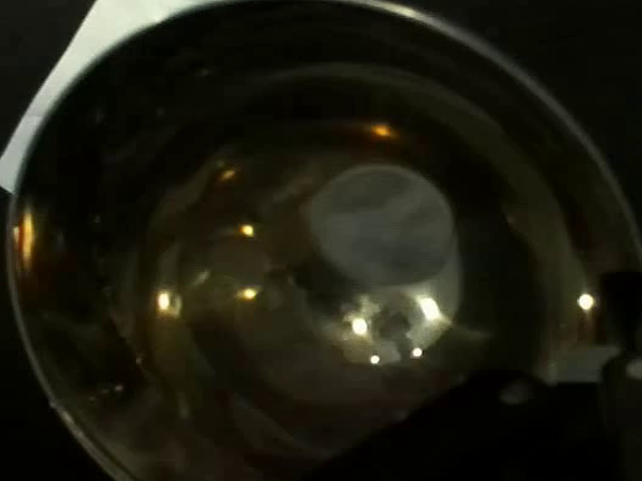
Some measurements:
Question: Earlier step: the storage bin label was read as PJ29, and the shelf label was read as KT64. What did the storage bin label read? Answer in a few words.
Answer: It read PJ29.

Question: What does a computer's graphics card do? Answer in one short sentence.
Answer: It produces the images that are shown on the screen.

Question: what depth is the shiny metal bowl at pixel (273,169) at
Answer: 8.1 inches

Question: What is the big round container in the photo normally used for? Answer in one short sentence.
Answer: It is normally used for holding or mixing food.

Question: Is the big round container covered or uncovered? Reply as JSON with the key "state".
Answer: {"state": "uncovered"}

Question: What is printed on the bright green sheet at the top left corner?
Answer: The sheet is white, not bright green.

